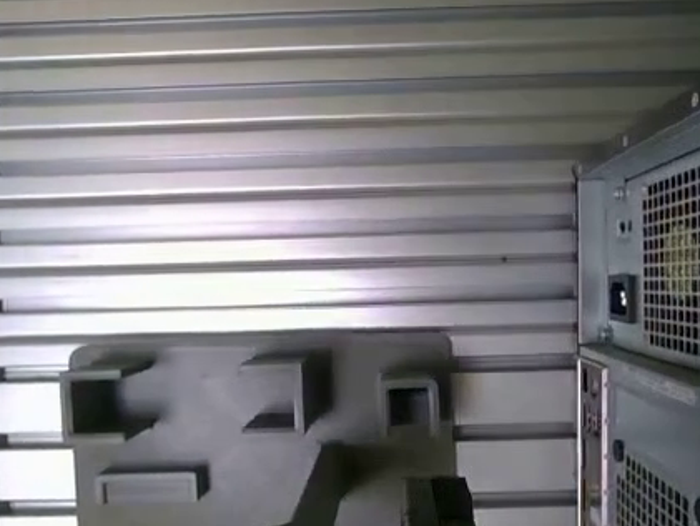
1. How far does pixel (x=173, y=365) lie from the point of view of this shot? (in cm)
37.5 centimetres.
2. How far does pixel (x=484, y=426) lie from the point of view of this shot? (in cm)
36.8 centimetres.
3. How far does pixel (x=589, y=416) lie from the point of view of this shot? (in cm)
33.4 centimetres.
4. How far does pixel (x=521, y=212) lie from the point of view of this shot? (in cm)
36.8 centimetres.
